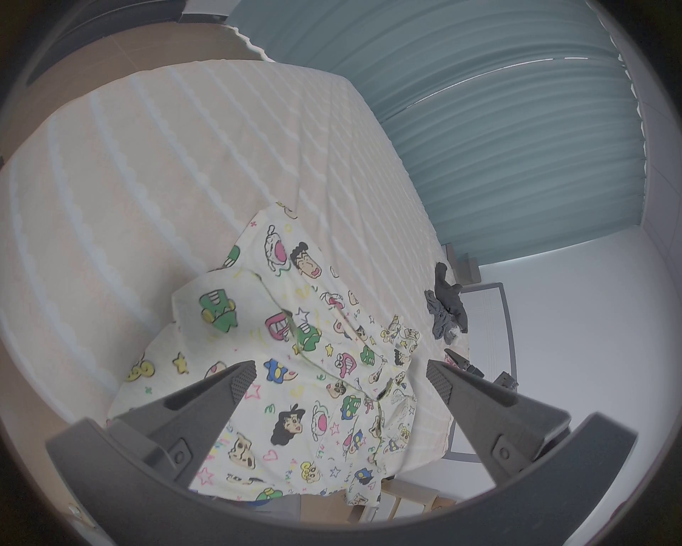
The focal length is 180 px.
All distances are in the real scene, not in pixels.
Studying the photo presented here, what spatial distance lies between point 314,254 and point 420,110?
135.7 cm

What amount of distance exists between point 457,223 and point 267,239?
1.737 meters

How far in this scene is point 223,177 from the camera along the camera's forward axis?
21.6cm

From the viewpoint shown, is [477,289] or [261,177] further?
[477,289]

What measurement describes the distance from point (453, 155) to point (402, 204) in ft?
2.642

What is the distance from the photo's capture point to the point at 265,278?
0.226 metres

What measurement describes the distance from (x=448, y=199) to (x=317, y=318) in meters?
1.568

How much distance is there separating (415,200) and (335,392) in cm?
108.4

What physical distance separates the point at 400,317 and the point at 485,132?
4.602 ft

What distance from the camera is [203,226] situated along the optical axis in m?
0.188

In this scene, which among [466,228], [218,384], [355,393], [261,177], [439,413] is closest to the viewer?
[218,384]

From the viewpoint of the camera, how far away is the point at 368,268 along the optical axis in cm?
45.0

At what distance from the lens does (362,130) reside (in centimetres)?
65.4

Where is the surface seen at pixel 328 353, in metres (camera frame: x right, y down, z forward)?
(-0.021, 0.132, 0.289)

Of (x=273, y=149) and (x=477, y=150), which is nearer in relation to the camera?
(x=273, y=149)

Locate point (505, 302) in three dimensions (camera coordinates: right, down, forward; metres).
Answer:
(1.436, 0.255, 1.265)

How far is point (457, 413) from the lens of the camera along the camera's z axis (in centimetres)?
6.1

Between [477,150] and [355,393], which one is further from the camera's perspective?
[477,150]

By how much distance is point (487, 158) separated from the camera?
0.971 m

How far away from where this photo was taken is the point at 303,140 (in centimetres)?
35.8

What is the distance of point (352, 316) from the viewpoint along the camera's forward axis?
13.75 inches

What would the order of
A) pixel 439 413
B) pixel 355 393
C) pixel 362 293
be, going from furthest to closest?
pixel 439 413 → pixel 362 293 → pixel 355 393

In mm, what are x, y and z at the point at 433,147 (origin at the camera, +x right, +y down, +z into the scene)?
(670, -904, 1082)
